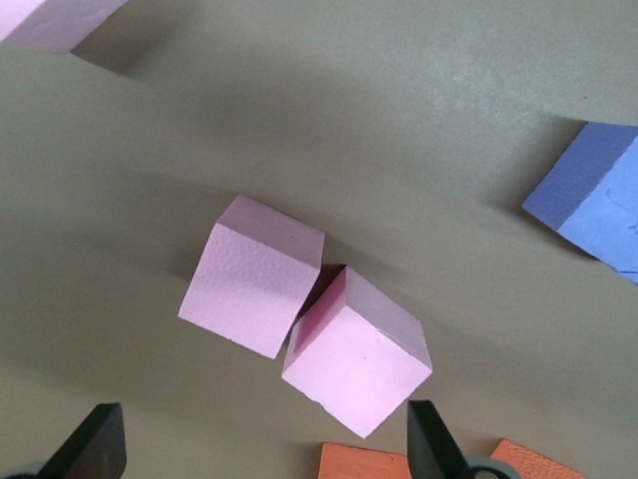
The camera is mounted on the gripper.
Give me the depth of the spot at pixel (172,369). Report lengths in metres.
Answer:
Close to 0.346 m.
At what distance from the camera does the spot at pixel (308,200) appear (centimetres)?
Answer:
It's 30.0 cm away.
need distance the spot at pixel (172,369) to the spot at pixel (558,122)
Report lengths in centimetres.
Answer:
They're about 29.8 cm apart.
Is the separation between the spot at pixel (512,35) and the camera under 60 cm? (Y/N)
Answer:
Y
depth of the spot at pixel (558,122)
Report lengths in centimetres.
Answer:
The spot at pixel (558,122) sits about 27.5 cm away.
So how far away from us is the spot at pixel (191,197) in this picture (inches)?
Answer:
Maybe 12.1 in.
